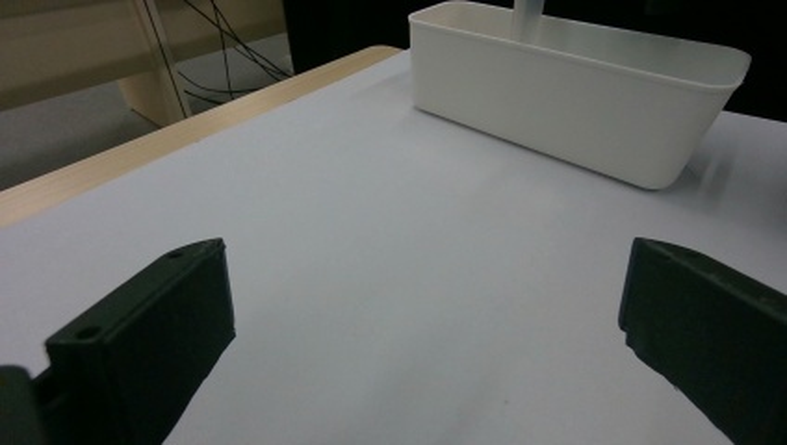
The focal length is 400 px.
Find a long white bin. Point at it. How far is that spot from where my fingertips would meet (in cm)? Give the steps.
Where the fingertips would meet: at (427, 249), depth ~ 11.4 cm
Long white bin: at (606, 97), depth ~ 31.1 cm
Forward = object depth - fingertip depth = 31.1 - 11.4 = 19.7 cm
Right of the fingertips ~ 15.5 cm
Down from the fingertips ~ -10.5 cm
Straight-line distance = sqrt(forward**2 + right**2 + down**2) = sqrt(19.7**2 + 15.5**2 + (-10.5)**2) = 27.2 cm
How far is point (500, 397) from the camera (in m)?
0.21
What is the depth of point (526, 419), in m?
0.20
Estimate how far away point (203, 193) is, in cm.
33.3
